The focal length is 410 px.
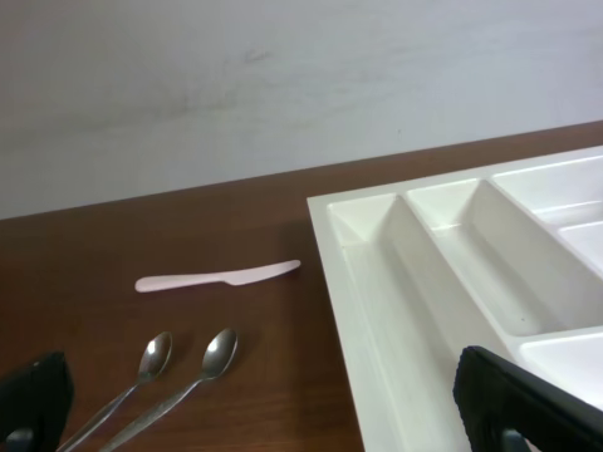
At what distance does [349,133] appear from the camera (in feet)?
1.984

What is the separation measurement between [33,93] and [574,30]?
73.9 centimetres

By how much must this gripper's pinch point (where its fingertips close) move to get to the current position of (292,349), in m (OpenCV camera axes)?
(0.001, 0.063, 0.224)

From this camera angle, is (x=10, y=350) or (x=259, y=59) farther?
(x=259, y=59)

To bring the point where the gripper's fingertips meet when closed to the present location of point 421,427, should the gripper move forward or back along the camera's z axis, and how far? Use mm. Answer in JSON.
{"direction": "forward", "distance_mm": 162}

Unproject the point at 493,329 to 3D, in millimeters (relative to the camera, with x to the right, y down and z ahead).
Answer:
(113, 62, 251)

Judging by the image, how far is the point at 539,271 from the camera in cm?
33.3

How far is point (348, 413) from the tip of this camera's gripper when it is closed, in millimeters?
198

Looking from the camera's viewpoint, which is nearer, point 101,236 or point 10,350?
point 10,350

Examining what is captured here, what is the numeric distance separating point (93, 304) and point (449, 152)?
50.0 cm

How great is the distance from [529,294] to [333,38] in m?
0.391

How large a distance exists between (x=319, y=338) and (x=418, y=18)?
43.6 centimetres

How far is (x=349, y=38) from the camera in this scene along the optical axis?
0.544 meters

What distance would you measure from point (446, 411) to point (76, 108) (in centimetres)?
59.4

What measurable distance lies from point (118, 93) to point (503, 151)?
53.9 cm

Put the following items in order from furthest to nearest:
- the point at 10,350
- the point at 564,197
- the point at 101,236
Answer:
1. the point at 101,236
2. the point at 564,197
3. the point at 10,350

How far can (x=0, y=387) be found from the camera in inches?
2.70

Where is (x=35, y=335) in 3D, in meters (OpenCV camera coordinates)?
(-0.258, 0.107, 0.373)

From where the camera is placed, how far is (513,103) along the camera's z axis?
594 mm

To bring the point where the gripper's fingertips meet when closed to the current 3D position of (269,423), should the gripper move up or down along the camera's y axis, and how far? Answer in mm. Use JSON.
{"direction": "down", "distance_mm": 97}

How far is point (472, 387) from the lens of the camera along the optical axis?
92 millimetres

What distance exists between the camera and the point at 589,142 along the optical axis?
55.2 centimetres

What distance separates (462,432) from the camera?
251 millimetres

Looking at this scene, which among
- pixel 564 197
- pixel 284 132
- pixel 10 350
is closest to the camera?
pixel 10 350

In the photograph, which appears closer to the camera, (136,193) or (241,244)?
(241,244)

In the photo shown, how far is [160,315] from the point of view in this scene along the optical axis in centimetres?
37.6

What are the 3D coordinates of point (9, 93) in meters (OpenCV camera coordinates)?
(-0.423, -0.192, 0.553)
